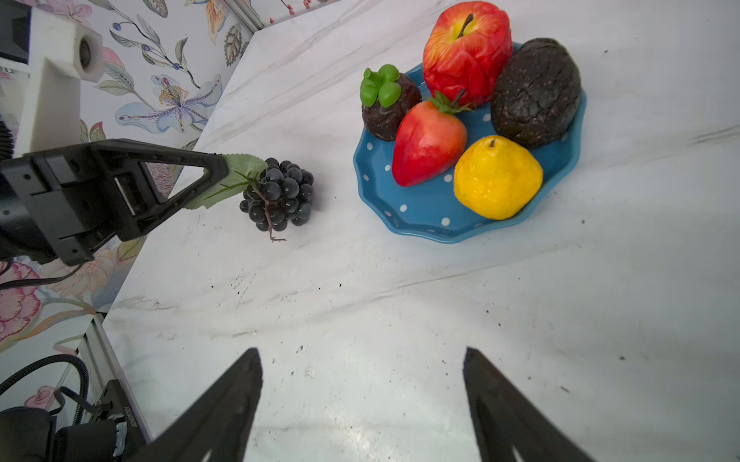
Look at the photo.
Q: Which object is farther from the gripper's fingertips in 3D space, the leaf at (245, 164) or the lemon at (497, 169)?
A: the leaf
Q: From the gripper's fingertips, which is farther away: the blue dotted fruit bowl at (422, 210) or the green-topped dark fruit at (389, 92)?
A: the green-topped dark fruit
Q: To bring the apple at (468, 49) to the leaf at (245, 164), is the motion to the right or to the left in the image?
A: left
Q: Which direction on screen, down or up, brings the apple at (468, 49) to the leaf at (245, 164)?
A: down
